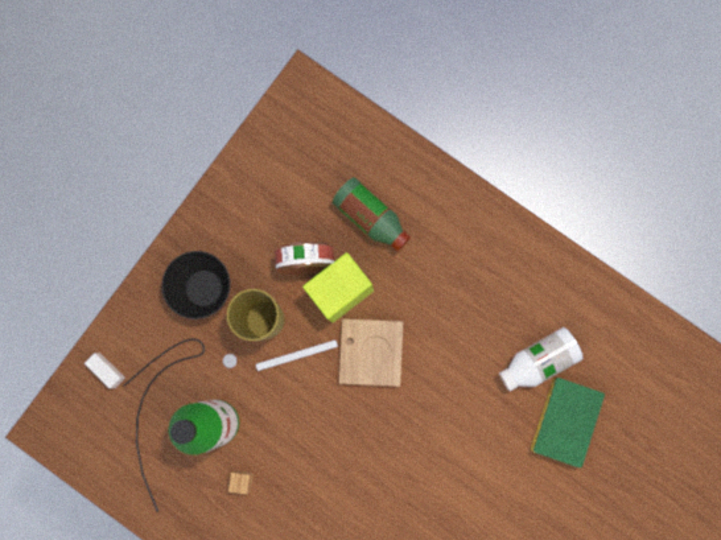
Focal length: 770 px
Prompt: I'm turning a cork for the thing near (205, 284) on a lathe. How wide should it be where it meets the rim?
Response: Roughly 96mm.

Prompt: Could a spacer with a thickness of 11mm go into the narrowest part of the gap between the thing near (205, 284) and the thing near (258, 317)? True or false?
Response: True.

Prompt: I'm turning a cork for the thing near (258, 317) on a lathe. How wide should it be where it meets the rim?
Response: Roughly 67mm.

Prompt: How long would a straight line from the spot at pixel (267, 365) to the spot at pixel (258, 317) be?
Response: Roughly 73mm.

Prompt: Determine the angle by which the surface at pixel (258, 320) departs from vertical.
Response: Roughly 90 deg.

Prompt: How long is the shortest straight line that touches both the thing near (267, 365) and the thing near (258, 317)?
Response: Roughly 31mm.

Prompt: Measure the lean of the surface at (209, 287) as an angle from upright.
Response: Roughly 90 deg.

